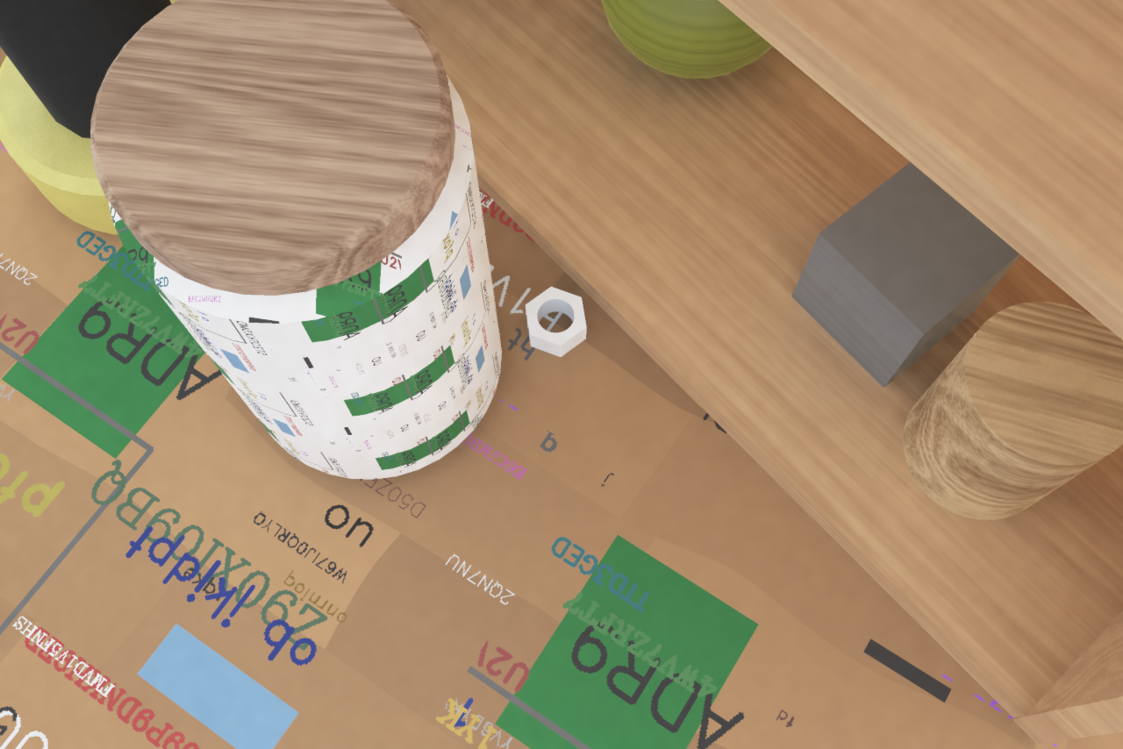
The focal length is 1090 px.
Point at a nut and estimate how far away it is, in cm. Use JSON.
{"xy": [554, 304], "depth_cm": 37.2}
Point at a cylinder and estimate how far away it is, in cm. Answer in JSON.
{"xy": [1018, 411], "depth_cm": 29.0}
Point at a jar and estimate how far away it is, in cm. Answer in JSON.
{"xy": [310, 220], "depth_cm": 22.4}
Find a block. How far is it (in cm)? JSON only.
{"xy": [900, 273], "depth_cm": 32.4}
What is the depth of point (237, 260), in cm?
22.1
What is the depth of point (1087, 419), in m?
0.289
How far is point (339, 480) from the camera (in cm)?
35.6
